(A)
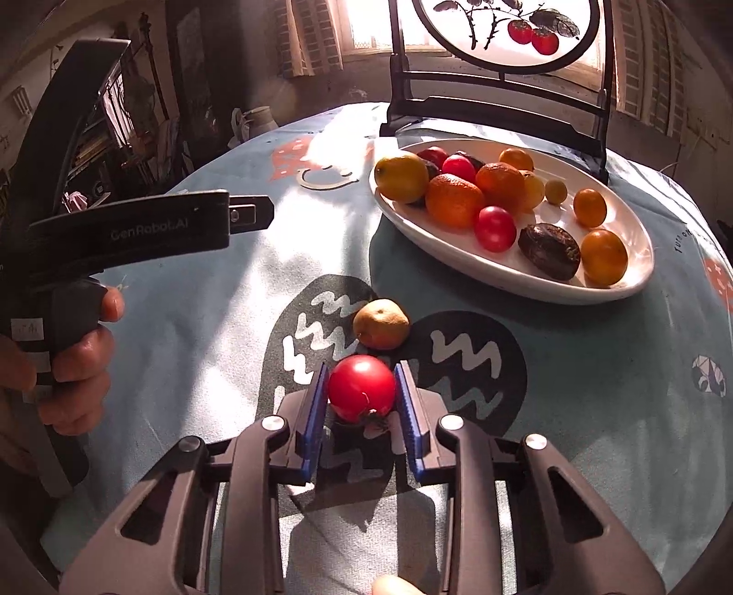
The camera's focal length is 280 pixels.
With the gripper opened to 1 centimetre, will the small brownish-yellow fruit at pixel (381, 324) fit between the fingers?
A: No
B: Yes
A
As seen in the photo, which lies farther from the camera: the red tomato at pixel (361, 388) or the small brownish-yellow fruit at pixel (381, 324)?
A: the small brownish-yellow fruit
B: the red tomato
A
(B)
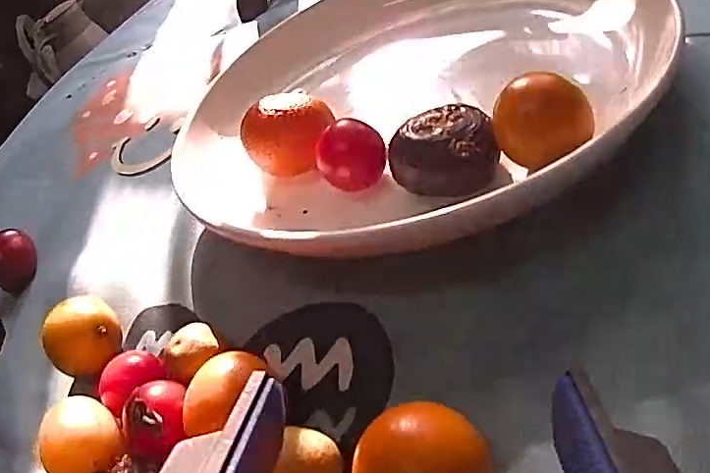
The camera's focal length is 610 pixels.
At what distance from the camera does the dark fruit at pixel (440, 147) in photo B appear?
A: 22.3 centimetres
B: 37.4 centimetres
A
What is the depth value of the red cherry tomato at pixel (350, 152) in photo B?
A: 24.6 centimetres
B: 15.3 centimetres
A
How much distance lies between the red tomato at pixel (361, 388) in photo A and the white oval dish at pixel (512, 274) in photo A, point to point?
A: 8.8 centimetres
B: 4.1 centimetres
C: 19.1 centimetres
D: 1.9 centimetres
A
